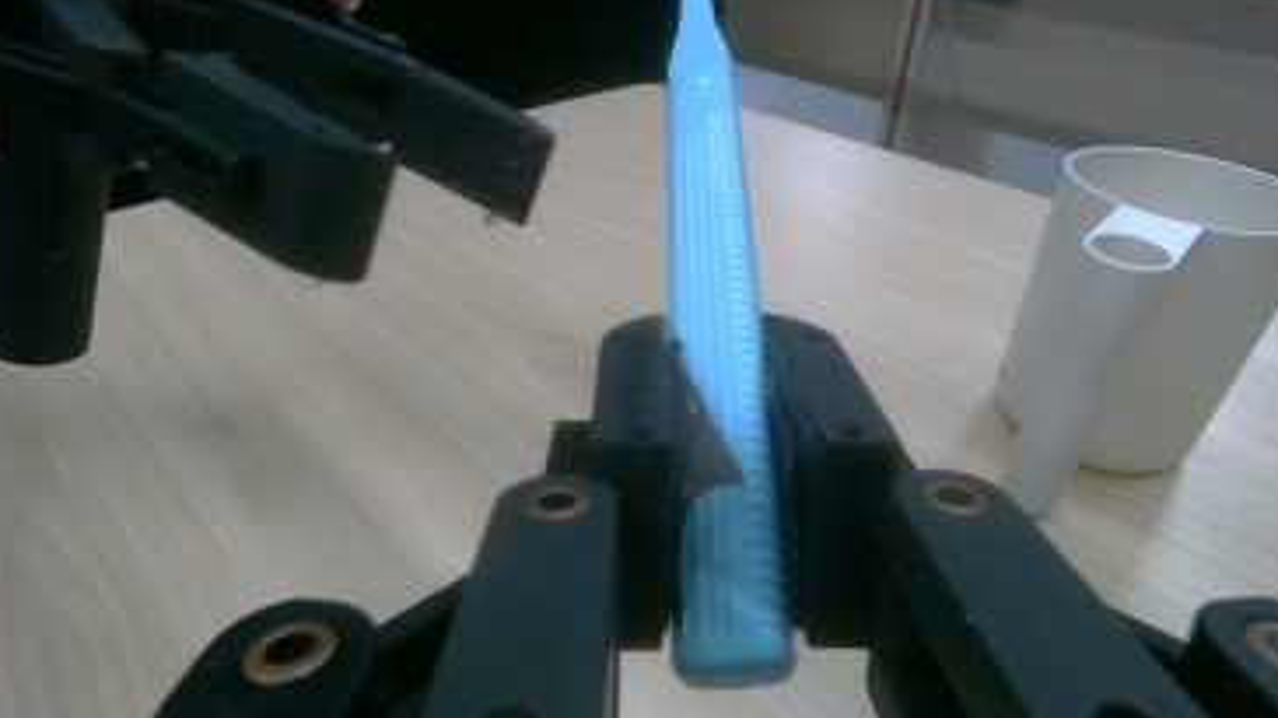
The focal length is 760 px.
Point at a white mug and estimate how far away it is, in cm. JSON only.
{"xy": [1181, 232], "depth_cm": 21.2}
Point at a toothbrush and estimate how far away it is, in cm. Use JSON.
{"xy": [733, 642], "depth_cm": 7.1}
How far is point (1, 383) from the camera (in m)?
0.304
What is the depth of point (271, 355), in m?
0.323
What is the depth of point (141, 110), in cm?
11.7
